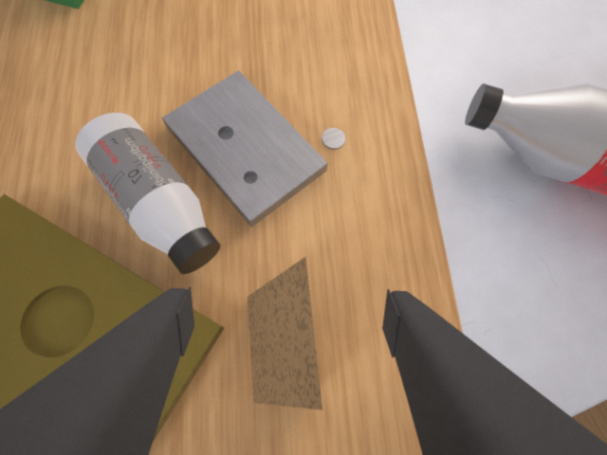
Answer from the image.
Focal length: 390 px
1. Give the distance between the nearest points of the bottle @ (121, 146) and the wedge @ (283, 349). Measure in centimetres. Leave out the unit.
3.4
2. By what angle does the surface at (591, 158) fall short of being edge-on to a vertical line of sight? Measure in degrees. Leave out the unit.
28
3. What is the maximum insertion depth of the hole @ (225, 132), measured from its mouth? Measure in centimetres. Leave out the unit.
0.6
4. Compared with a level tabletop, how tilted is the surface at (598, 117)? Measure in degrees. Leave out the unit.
18
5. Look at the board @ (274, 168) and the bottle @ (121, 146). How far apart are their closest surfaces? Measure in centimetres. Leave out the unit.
1.9
